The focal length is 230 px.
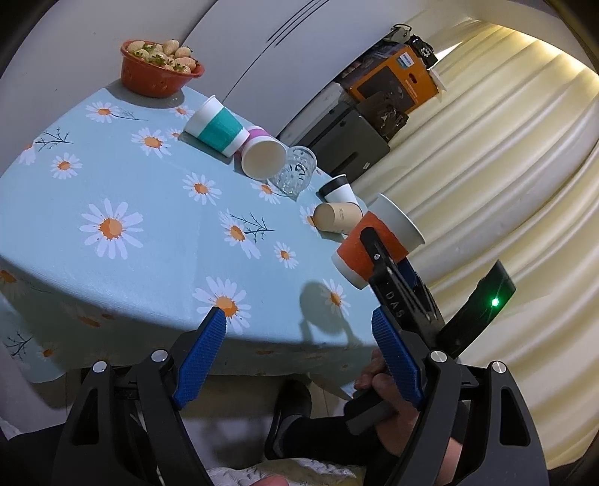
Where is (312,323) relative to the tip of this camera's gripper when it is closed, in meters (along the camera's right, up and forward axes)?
(0.014, -0.057, 0.148)

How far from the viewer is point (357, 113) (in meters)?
1.124

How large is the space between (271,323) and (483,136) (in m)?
1.389

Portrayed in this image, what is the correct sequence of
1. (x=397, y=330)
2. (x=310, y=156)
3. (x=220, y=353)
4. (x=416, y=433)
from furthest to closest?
1. (x=310, y=156)
2. (x=220, y=353)
3. (x=397, y=330)
4. (x=416, y=433)

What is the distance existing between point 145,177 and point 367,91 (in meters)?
1.452

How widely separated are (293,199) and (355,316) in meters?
0.239

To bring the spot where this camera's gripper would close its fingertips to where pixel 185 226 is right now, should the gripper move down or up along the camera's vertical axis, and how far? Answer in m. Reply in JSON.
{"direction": "up", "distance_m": 0.060}

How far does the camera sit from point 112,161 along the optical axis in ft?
0.597

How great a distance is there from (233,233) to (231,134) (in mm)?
160

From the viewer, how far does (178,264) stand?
194 mm

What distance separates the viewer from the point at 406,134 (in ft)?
4.087

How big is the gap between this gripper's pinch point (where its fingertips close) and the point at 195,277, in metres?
0.121

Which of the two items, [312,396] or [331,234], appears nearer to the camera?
[331,234]

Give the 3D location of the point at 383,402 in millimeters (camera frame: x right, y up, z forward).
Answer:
(81, -150, 181)

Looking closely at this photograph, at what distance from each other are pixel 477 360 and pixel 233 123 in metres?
1.128

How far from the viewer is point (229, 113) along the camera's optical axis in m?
0.301

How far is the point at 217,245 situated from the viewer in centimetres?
24.1

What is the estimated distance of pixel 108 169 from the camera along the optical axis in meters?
0.175

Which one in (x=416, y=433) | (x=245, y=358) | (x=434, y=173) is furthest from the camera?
(x=434, y=173)

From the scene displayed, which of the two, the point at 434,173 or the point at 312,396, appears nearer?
the point at 312,396

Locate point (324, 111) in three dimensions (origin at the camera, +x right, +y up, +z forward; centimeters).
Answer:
(16.0, 92.0, 133.3)

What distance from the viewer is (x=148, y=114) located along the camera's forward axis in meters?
0.257

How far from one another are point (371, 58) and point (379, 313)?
1.708 m

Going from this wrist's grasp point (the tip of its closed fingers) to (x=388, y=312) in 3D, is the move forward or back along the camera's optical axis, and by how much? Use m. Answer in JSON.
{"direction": "back", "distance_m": 0.024}

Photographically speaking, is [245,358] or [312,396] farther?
[312,396]

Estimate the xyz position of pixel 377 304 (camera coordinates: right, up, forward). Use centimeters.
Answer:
(15.2, -10.7, 43.4)

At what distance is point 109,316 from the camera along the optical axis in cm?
13.3
